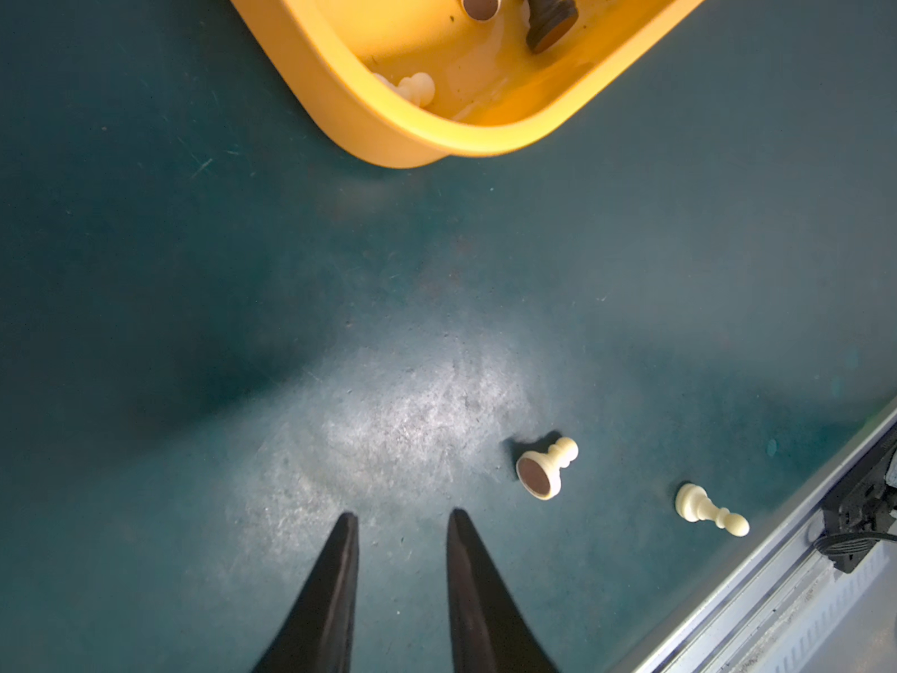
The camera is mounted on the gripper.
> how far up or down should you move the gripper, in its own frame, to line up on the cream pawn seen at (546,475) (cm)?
Down 4.9 centimetres.
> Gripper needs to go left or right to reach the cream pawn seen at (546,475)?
Right.
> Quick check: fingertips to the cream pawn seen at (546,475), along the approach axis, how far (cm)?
6.5 centimetres.
